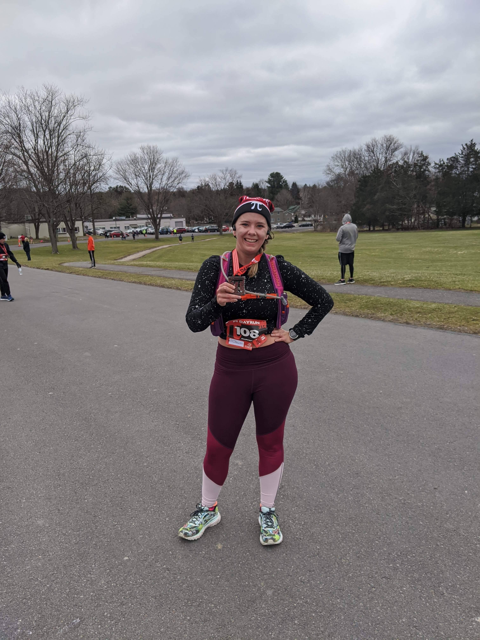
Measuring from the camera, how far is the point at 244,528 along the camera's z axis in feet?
8.73

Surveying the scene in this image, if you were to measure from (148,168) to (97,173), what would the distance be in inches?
808

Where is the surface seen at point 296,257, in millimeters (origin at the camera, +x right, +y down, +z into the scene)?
(3426, -3804, 25219)

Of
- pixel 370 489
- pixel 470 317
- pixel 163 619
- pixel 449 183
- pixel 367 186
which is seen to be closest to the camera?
pixel 163 619

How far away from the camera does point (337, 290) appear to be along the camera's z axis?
10961 millimetres

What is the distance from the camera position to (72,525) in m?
2.71

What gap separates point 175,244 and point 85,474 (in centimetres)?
4775

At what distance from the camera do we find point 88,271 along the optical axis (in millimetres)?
19703

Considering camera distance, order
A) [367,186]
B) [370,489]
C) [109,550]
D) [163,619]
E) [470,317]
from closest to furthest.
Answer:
[163,619] < [109,550] < [370,489] < [470,317] < [367,186]

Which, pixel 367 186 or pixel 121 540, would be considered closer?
pixel 121 540

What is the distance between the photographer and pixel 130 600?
214 cm

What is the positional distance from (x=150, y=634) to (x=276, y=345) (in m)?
1.58

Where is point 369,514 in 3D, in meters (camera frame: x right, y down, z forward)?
(0.86, 1.29, 2.74)

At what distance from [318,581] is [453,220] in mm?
63003

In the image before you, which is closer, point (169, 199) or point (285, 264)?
point (285, 264)

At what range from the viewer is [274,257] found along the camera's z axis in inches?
101

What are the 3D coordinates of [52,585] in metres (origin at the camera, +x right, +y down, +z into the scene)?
(-1.02, 1.45, 2.25)

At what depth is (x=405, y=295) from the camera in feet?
32.4

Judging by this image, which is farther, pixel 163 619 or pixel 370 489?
pixel 370 489

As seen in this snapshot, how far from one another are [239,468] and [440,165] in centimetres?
6648

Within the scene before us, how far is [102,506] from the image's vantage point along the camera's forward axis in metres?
2.89

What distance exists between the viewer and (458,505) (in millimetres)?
2768

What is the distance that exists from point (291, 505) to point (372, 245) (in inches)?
1305
